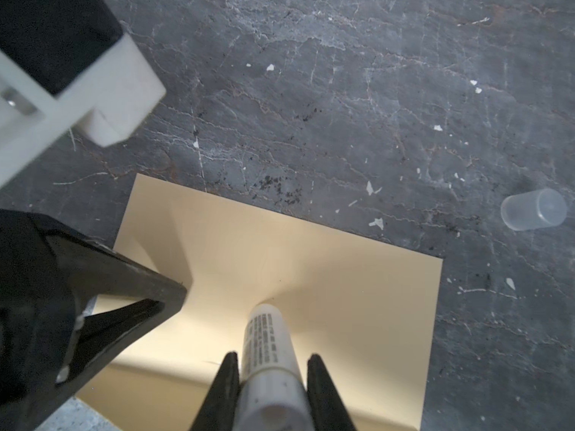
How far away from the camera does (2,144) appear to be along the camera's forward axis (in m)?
0.06

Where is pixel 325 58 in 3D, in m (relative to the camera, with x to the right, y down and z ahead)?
(0.029, -0.114, 0.201)

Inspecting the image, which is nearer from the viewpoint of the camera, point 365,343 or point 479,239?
point 365,343

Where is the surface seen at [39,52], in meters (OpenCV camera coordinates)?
(-0.063, -0.039, 0.062)

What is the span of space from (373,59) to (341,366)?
21.5cm

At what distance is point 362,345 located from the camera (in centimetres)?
17.3

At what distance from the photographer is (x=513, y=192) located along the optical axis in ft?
0.69

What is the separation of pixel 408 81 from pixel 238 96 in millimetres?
136

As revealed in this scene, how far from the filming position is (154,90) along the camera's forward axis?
8.8cm

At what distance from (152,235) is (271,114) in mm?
114

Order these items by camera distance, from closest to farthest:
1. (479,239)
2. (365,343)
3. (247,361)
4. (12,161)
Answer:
1. (12,161)
2. (247,361)
3. (365,343)
4. (479,239)

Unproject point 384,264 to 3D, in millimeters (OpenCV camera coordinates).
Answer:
(68, 33, 184)

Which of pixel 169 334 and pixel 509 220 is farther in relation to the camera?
pixel 509 220

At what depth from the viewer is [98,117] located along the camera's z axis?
7.8cm

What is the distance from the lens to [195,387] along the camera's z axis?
14.9 centimetres

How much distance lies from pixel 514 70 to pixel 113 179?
32.8 centimetres

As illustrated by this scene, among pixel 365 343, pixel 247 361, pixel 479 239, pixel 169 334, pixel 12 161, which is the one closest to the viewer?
pixel 12 161

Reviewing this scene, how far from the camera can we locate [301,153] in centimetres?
18.6

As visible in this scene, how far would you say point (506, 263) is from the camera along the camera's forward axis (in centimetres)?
20.1

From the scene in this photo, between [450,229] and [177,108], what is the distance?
215mm

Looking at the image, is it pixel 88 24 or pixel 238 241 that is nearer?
pixel 88 24

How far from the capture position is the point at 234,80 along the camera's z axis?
7.29 inches

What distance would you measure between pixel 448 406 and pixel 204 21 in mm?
309
